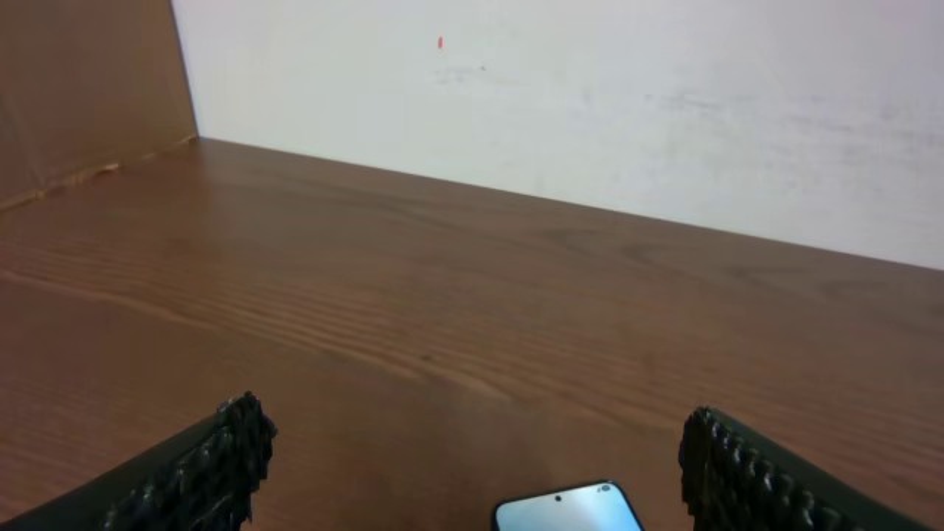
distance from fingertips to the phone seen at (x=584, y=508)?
188 mm

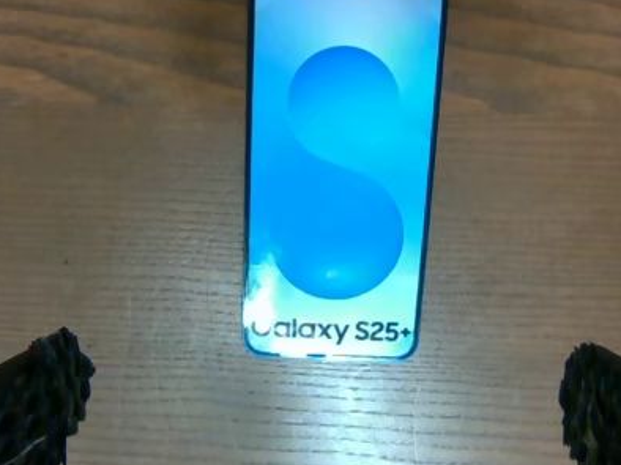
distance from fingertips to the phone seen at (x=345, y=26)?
138 mm

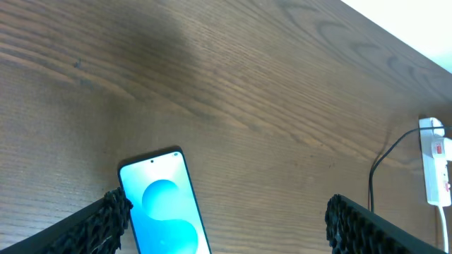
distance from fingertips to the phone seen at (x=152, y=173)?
185 mm

